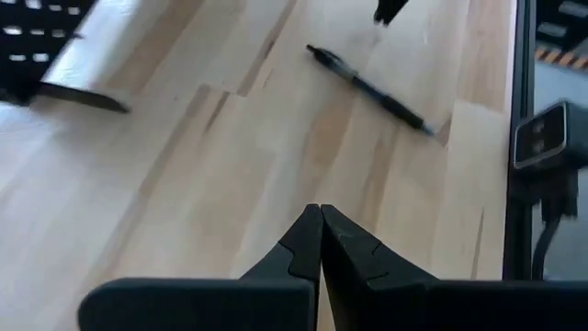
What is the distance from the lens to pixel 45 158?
0.740 feet

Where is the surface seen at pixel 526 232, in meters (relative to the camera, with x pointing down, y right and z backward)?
(0.049, 0.177, -0.225)

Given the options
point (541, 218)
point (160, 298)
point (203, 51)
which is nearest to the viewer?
point (160, 298)

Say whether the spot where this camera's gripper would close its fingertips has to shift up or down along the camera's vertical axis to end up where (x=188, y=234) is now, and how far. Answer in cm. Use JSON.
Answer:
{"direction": "down", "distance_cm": 2.8}

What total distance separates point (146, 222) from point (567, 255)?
297 mm

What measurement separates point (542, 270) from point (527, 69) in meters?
0.199

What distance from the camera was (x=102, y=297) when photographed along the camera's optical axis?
0.035m

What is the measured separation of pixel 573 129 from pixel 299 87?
0.203 m

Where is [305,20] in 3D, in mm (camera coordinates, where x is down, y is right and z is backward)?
(-149, 10, -300)

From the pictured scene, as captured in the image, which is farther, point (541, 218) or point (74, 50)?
point (74, 50)

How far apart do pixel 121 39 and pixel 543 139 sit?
36.5 cm

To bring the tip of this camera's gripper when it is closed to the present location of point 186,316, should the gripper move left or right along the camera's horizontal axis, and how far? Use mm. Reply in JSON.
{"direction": "left", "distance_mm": 24}

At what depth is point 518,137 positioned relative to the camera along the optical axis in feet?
0.800

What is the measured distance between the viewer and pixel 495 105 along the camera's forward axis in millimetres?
274

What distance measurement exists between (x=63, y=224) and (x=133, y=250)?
0.054 m

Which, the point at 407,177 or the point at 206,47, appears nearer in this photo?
the point at 407,177

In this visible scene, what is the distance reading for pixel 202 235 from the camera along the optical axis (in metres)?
0.211

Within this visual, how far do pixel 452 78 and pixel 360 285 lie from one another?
0.282 meters

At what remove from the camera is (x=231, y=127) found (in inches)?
9.73

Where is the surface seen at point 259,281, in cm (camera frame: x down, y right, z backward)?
(1.4, -0.4, -3.5)

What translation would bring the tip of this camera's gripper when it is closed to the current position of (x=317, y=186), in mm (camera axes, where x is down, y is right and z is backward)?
(-5, 7, -122)

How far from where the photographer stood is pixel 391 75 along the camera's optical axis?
27.9 cm

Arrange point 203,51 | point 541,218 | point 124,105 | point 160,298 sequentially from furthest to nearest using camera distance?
point 203,51, point 124,105, point 541,218, point 160,298

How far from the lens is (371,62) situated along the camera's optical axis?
11.20 inches

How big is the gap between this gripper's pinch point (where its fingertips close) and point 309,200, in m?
0.117

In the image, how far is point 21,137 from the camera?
0.231m

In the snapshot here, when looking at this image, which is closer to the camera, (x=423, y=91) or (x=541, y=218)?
(x=541, y=218)
